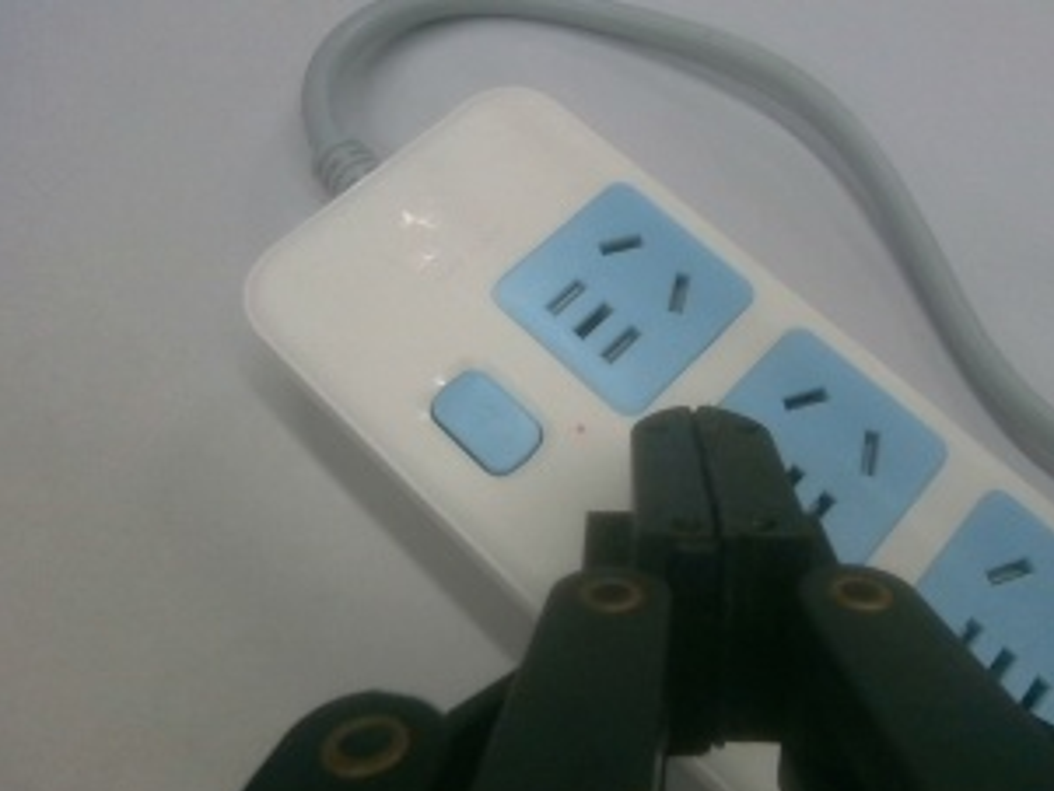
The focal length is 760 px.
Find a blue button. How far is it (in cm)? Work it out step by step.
Pixel: (488, 425)
Edge pixels: (449, 384), (525, 460)
Span in the image = √((525 − 449)² + (460 − 384)²) = 107 px
Real span ≈ 1.8 cm
Distance = focal length × real span ÷ span in the image = 760 × 1.8 ÷ 107 = 12.8 cm
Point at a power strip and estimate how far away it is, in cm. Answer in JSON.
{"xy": [505, 306], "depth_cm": 12.9}
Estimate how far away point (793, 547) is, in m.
0.08
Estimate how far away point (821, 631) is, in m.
0.07
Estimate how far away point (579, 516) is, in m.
0.12
